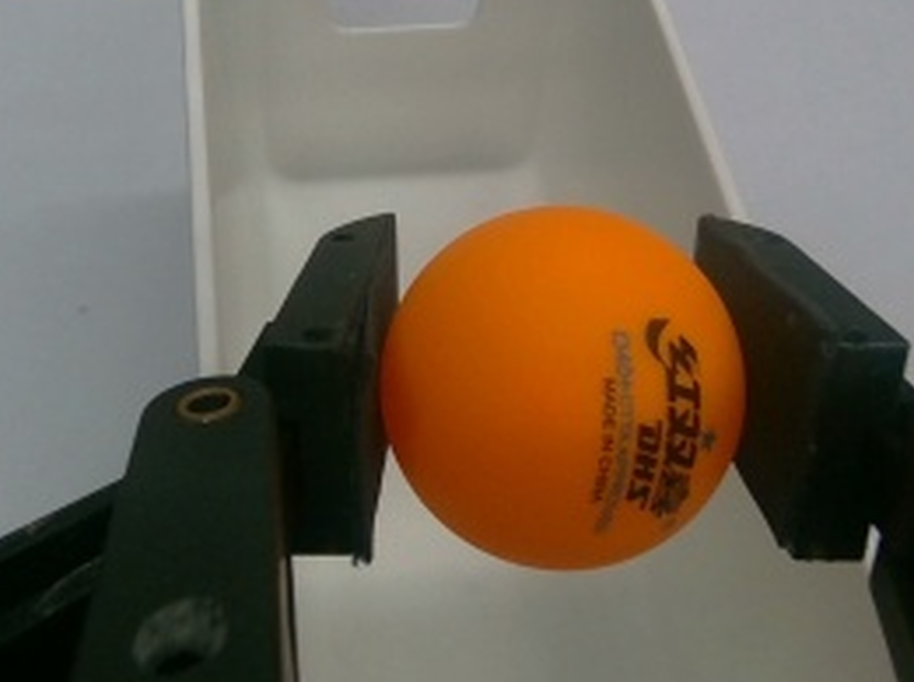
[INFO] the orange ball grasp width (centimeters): 4.2
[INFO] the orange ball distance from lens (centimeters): 8.1
